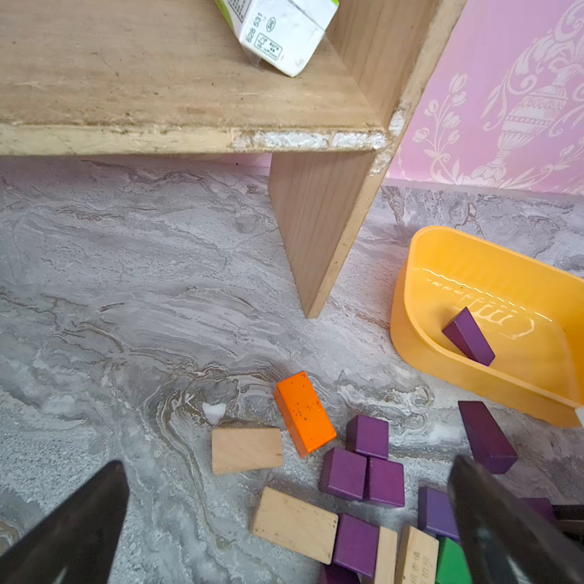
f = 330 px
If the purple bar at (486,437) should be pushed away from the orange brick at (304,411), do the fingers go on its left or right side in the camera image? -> left
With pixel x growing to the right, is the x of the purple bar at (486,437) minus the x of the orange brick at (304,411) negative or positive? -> positive
